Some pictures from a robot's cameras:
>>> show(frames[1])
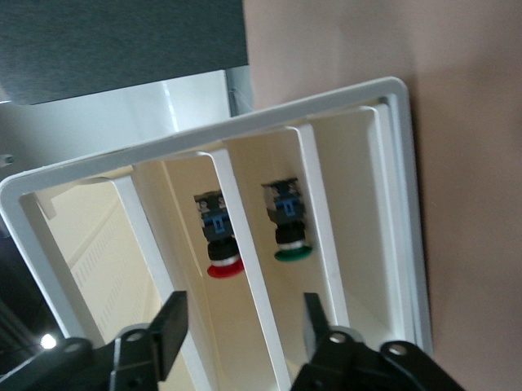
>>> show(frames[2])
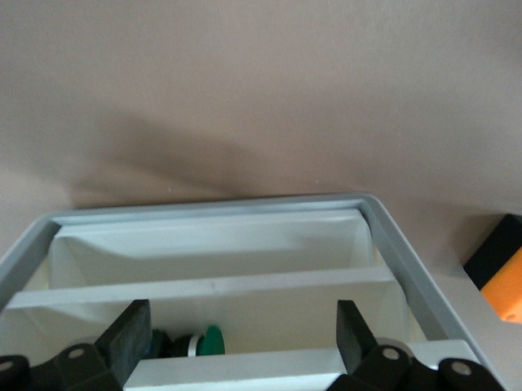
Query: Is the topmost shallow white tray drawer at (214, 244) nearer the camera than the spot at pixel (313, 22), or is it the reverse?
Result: the spot at pixel (313, 22)
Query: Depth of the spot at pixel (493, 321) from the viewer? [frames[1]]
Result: ~23.3 cm
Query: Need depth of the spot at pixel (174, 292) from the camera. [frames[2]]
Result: ~20.2 cm
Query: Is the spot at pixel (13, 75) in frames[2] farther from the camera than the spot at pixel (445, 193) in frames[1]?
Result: no
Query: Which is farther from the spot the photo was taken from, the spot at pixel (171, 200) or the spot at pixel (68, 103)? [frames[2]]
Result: the spot at pixel (171, 200)
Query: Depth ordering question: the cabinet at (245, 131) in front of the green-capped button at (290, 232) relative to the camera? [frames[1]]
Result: yes
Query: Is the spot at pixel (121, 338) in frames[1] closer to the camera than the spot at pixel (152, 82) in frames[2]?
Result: yes
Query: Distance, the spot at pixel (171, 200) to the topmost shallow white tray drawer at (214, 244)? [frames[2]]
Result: ~5.3 cm
